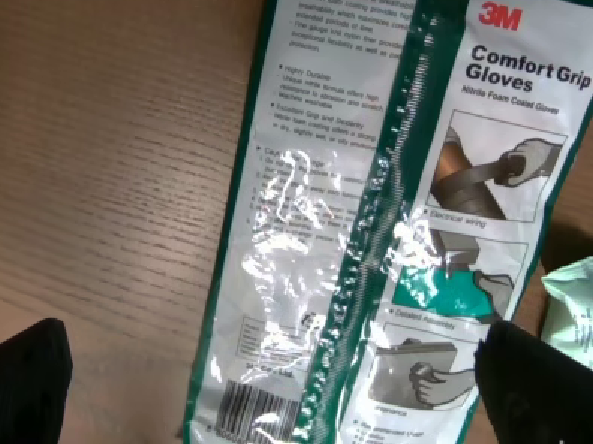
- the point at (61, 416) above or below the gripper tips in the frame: Below
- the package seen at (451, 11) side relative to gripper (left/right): Right
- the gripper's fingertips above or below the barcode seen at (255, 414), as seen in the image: Above
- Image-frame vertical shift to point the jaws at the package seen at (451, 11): Up
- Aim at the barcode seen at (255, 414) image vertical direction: Down
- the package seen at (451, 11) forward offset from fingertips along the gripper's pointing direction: 0.11 m
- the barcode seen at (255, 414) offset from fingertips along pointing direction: 0.08 m
